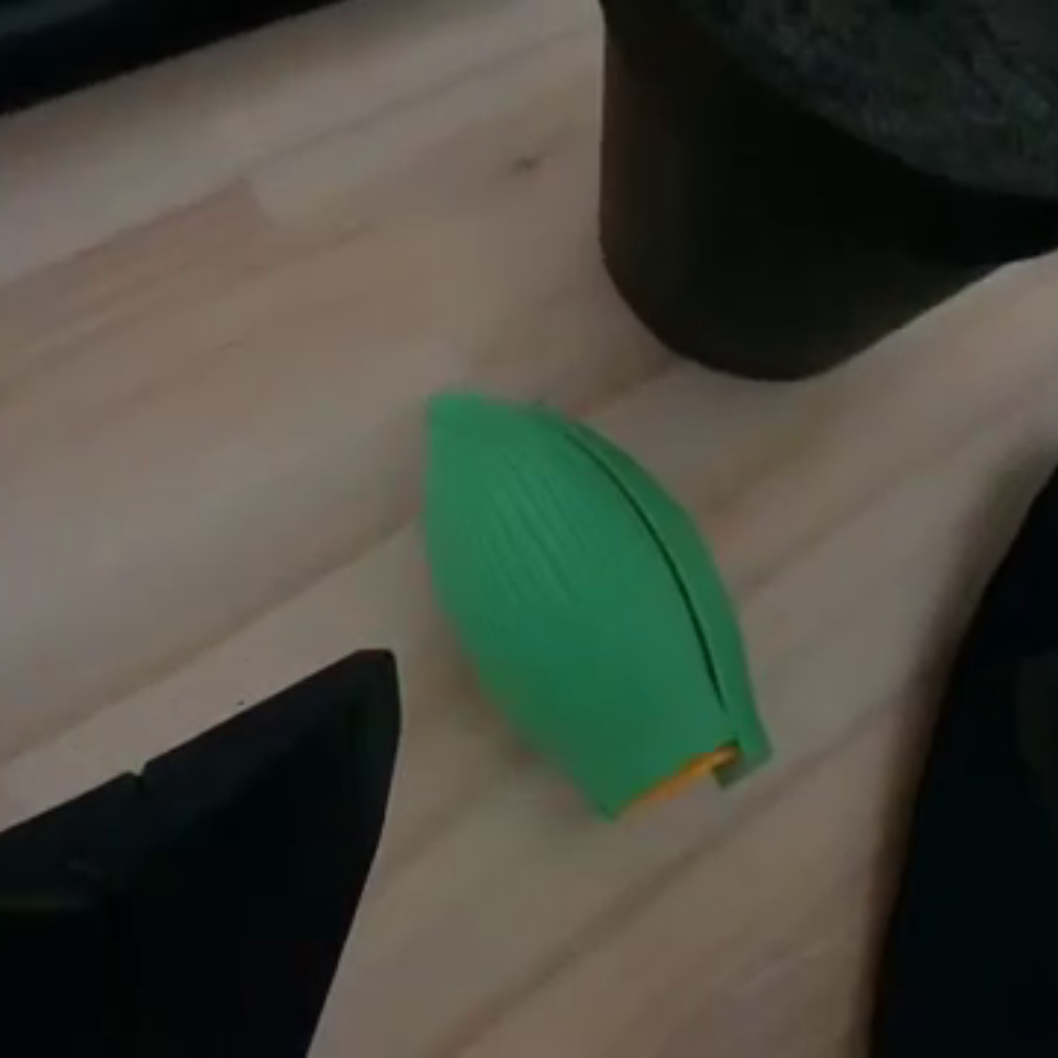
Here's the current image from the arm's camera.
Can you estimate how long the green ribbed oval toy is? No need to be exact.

8 centimetres

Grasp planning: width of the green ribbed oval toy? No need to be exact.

5 centimetres

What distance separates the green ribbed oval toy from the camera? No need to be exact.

17 centimetres

